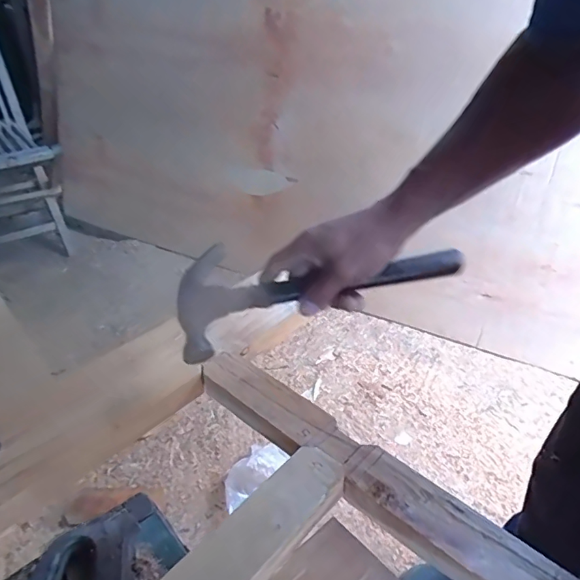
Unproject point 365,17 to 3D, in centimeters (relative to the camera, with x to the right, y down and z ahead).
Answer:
(18.2, -65.6, 113.5)

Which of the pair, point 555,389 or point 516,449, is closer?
point 516,449

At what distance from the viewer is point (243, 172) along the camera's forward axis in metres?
1.39

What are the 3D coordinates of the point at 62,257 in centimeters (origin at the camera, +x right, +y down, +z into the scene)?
(-93.0, -13.5, 192.8)

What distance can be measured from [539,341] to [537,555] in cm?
97.7

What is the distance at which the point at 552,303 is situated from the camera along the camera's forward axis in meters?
1.17

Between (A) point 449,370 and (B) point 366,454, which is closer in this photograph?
(B) point 366,454

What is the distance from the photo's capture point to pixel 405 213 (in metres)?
0.41

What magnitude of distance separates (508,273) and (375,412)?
478 millimetres

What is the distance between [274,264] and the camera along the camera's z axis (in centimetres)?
45.5

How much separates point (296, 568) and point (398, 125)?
3.589 feet

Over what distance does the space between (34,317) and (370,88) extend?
1.17 metres

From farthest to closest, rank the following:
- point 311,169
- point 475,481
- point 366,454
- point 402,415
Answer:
point 311,169
point 402,415
point 475,481
point 366,454

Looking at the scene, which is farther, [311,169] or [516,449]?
[311,169]

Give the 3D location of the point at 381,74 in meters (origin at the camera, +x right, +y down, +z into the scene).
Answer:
(0.228, -0.537, 1.173)

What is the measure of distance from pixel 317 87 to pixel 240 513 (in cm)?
122.6

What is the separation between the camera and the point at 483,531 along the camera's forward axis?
381 millimetres

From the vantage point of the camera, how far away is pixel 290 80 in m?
1.33

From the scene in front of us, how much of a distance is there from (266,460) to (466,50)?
1083 millimetres

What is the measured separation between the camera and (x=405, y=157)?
1.23m

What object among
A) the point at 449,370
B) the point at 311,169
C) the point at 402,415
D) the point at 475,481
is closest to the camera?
the point at 475,481

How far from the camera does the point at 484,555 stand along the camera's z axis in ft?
1.20

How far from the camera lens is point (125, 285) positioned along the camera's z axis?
1595 millimetres
